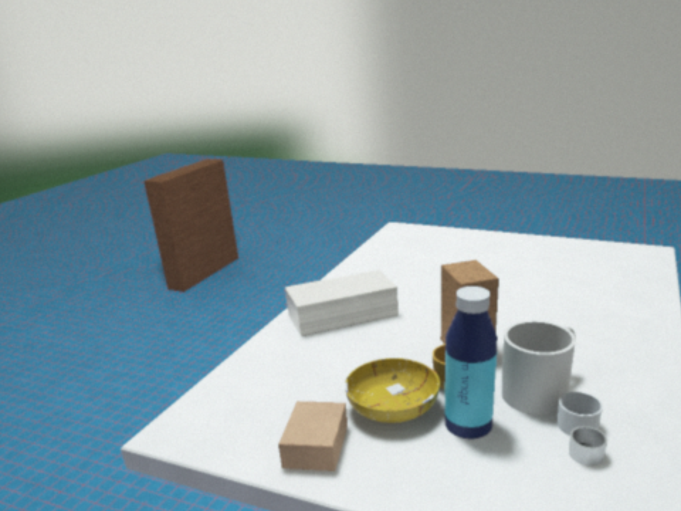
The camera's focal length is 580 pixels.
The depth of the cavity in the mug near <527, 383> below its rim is 7.3 cm.
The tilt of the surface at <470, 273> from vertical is 90°.
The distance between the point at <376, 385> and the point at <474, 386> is 14.1 cm.
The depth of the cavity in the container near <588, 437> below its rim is 1.8 cm.
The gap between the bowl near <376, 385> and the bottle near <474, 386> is 0.9 cm.
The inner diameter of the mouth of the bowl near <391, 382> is 9.6 cm.
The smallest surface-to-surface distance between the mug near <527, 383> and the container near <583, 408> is 0.7 cm.
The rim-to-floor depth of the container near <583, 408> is 2.6 cm.
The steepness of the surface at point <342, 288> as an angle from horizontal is 1°.
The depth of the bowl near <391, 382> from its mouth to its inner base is 2.5 cm.
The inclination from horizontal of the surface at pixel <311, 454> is 90°.
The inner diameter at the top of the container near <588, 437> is 2.9 cm.
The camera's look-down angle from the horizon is 21°.
